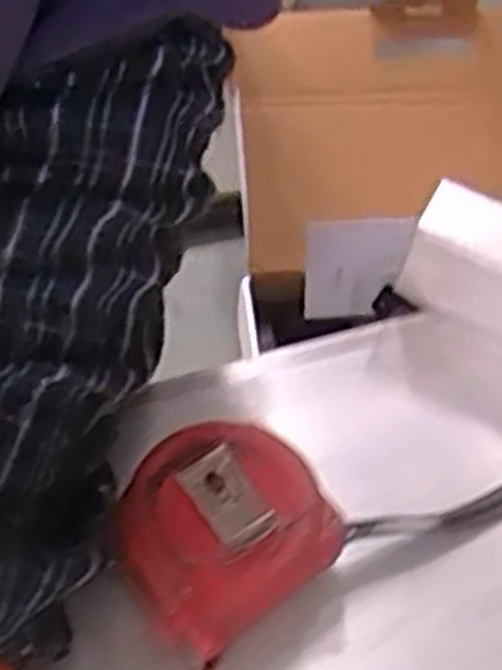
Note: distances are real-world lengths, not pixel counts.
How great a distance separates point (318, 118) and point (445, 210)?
75.9 cm

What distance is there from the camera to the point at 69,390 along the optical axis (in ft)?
1.027

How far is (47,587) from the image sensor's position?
0.901 feet

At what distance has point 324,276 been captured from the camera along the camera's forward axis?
3.485ft

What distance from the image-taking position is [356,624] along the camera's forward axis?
1.125ft

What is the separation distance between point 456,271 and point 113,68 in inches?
6.00

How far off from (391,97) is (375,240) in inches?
7.05

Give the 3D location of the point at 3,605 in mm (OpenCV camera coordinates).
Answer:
(-68, 74, 270)

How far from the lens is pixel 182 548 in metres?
0.318

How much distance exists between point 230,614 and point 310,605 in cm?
4.3

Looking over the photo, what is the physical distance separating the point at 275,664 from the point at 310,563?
0.039 metres

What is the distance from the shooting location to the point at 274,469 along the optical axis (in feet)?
1.106

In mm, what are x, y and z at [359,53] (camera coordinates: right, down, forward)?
(117, -304, 1136)

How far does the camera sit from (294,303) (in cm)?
105.0

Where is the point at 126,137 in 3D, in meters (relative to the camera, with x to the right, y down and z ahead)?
(-0.040, -0.063, 0.331)

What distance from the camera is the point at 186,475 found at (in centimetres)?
32.8

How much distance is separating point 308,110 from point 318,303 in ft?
0.721

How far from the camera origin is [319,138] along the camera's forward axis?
3.690ft
